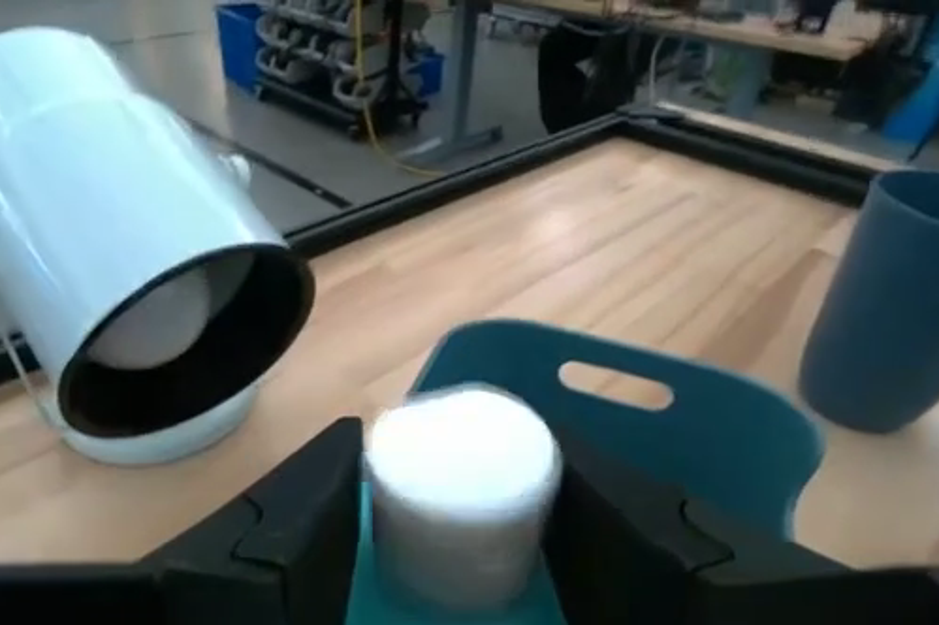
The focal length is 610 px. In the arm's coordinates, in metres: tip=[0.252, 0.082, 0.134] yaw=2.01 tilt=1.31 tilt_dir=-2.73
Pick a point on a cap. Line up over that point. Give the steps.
Cap: pixel (461, 477)
Where the gripper would land: (448, 450)
Gap right in the picture ≈ -0.001 m
Gap up in the picture ≈ -0.019 m
Picture right, in the arm's axes = (cos(yaw), sin(yaw)) = (cos(2.01), sin(2.01)) = (-0.425, 0.905)
Picture up, in the arm's axes = (-sin(yaw), cos(yaw)) = (-0.905, -0.425)
Move = gap right * picture right + gap up * picture up = -0.001 * (-0.425, 0.905) + (-0.019) * (-0.905, -0.425) = (0.018, 0.007) m
Goal = tip + move = (0.252, 0.082) + (0.018, 0.007) = (0.270, 0.089) m
Length of the move = sqrt(0.018^2 + 0.007^2) = 0.019 m
Lined up before the move (within 0.02 m)? 0.019 < 0.02, so yes
